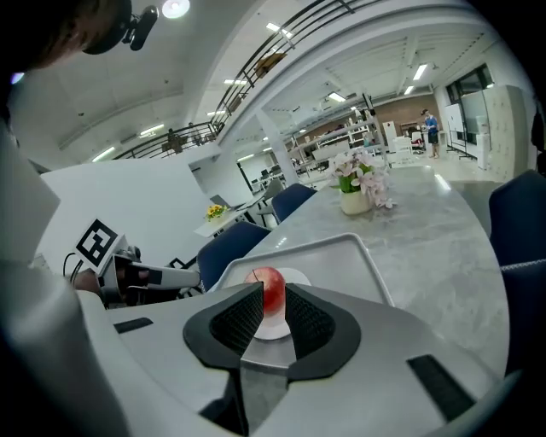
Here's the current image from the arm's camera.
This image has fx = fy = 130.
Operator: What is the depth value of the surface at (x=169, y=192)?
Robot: Approximately 2.06 m
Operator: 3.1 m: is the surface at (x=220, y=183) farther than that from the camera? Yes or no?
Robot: Yes
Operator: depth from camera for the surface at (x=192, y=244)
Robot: Approximately 2.37 m
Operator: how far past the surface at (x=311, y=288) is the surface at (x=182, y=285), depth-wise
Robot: Approximately 0.06 m
